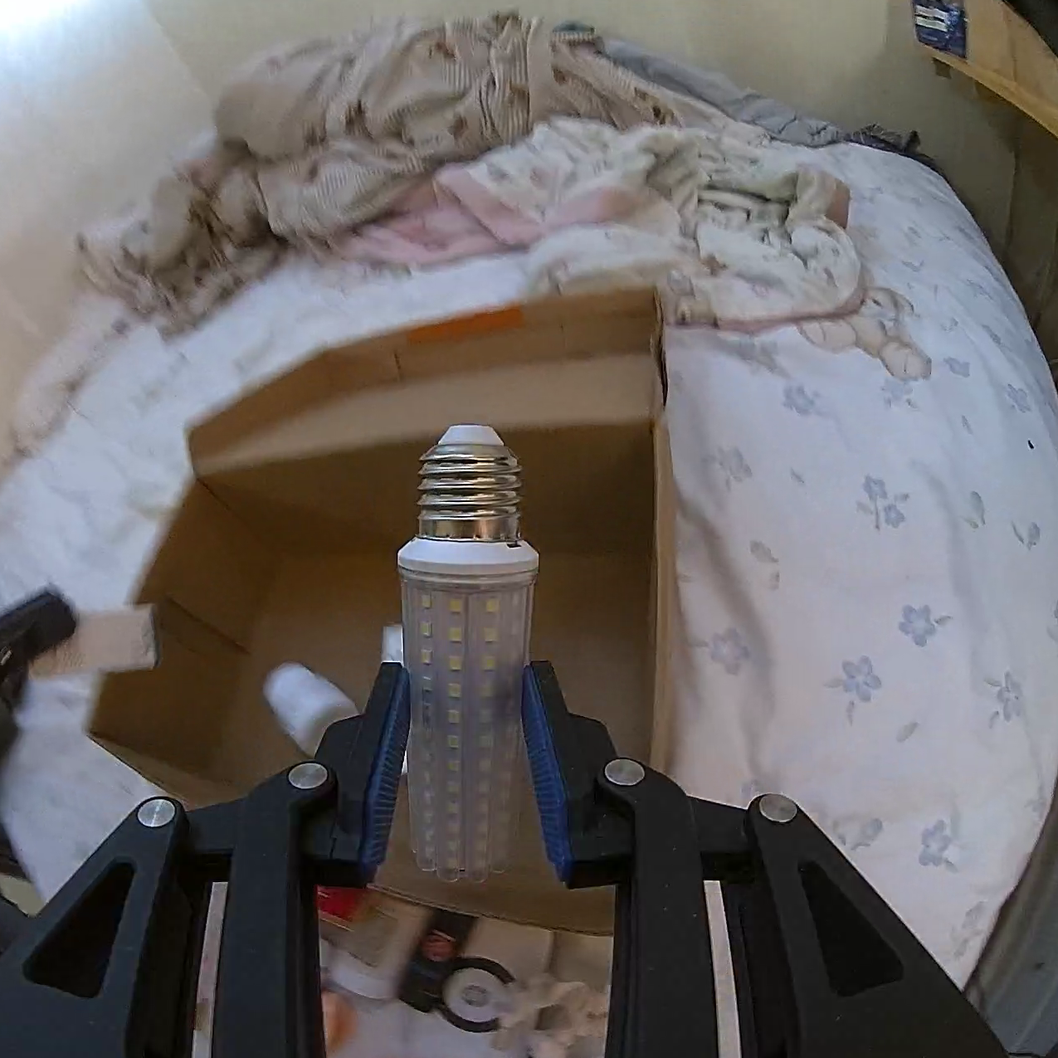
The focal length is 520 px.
[request] Width across the fragile bulb, please. Roughly is fine.
[reply] about 3 cm
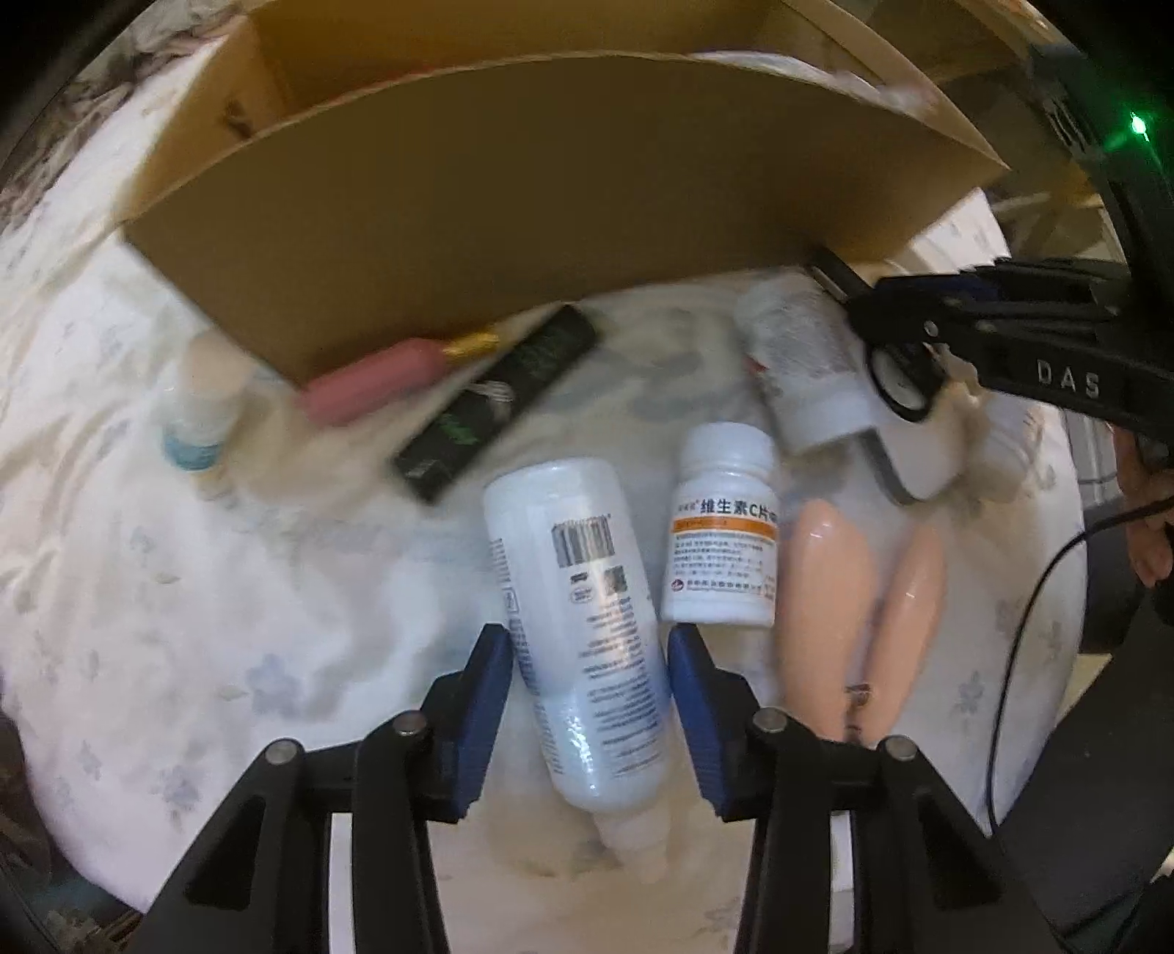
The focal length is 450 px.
[request] Width across the white-blue bottle, please. Roughly is fine.
[reply] about 4 cm
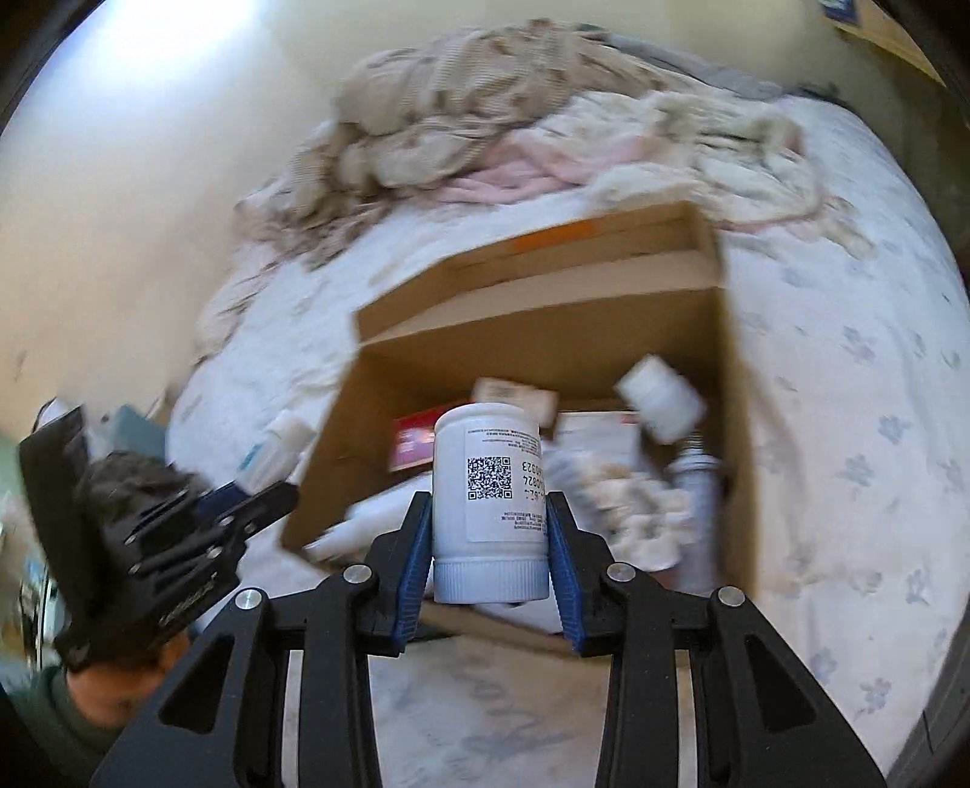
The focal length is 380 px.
[request] Width across the QR label, please. Roughly is fine.
[reply] about 2 cm
